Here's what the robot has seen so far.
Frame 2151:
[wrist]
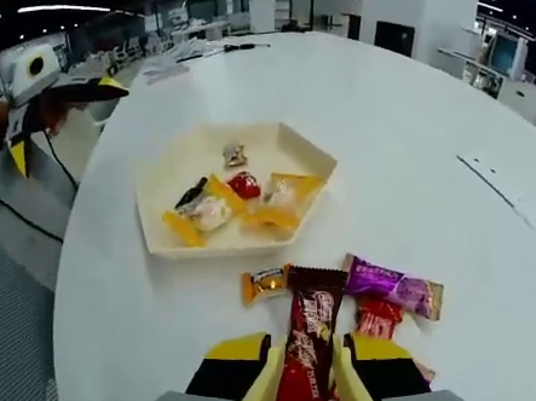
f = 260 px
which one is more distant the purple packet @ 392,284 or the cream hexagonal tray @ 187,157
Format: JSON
{"result": "cream hexagonal tray"}
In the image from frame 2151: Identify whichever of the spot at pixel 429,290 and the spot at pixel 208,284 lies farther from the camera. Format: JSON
{"result": "spot at pixel 208,284"}
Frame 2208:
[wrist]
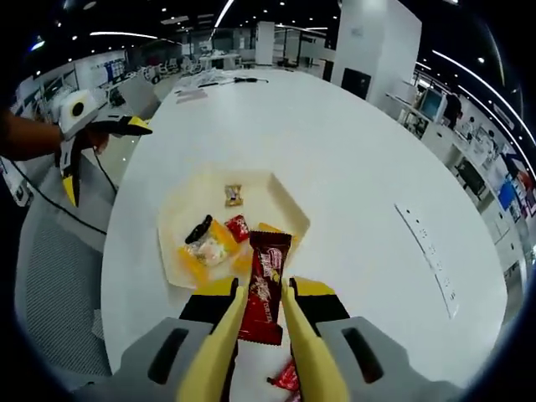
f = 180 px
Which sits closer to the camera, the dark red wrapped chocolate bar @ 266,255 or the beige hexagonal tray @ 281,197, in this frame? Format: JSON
{"result": "dark red wrapped chocolate bar"}
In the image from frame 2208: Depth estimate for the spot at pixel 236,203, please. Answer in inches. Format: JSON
{"result_in": 11.0}
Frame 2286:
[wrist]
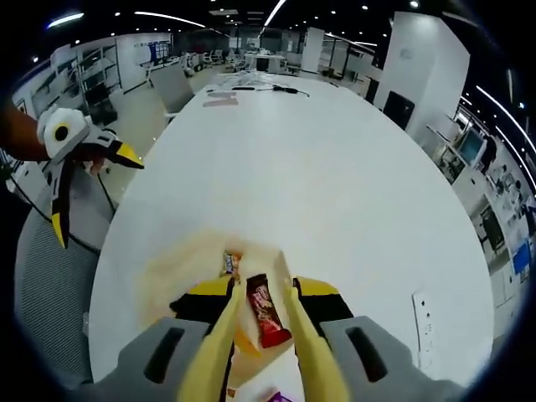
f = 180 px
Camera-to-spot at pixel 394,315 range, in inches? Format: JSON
{"result_in": 7.5}
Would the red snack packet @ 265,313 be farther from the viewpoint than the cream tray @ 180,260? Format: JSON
{"result": false}
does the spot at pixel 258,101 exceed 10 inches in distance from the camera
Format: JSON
{"result": true}
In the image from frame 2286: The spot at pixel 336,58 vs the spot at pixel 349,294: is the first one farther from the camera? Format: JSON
{"result": true}
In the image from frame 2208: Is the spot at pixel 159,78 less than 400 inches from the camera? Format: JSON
{"result": true}
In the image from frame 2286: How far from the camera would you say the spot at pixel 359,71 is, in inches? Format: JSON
{"result_in": 154.3}
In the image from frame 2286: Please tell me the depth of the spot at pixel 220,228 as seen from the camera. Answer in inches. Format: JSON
{"result_in": 11.0}
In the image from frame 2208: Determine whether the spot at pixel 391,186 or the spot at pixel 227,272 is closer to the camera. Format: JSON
{"result": "spot at pixel 227,272"}
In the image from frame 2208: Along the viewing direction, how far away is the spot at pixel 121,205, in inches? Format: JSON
{"result_in": 10.7}
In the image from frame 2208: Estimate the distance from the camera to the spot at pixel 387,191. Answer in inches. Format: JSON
{"result_in": 13.2}
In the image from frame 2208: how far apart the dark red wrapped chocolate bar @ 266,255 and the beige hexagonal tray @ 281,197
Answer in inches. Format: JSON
{"result_in": 6.1}
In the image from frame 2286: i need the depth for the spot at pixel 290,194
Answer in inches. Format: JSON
{"result_in": 13.5}
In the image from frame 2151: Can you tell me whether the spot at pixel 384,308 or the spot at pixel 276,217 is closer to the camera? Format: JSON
{"result": "spot at pixel 384,308"}
